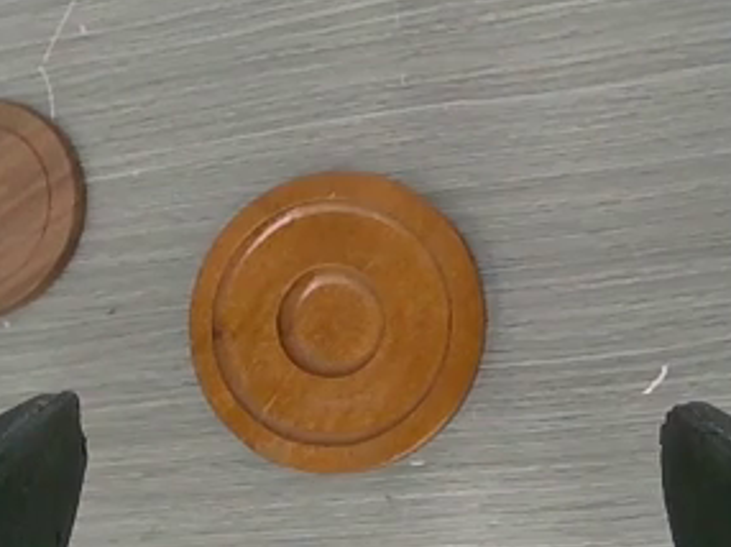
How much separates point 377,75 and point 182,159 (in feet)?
0.271

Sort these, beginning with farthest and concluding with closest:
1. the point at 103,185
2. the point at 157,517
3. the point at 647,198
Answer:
the point at 103,185 > the point at 157,517 > the point at 647,198

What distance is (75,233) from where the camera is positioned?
39.7 centimetres

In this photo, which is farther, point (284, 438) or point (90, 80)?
point (90, 80)

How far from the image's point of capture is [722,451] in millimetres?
121

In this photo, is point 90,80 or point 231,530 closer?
point 231,530

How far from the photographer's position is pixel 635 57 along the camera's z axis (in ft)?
1.182

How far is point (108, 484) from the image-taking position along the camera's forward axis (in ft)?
1.256

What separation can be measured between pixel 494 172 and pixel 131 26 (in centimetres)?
16.0

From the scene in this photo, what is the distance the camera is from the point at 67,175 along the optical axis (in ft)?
1.307

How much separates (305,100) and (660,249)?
143 millimetres

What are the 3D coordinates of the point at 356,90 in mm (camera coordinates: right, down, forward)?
(-3, -69, 383)

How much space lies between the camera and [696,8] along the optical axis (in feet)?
1.173

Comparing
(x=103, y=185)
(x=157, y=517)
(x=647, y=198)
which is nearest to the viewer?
(x=647, y=198)

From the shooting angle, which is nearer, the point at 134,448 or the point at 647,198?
the point at 647,198

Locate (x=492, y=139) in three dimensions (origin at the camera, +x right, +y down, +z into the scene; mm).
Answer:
(46, -49, 368)

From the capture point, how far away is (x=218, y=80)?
1.301ft

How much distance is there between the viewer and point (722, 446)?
0.122 meters

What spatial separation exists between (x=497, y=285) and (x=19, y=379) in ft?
0.629

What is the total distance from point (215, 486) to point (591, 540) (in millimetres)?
138

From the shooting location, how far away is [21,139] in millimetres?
406

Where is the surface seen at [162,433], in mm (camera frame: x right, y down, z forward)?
(-77, 61, 381)

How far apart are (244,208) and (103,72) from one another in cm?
8.5
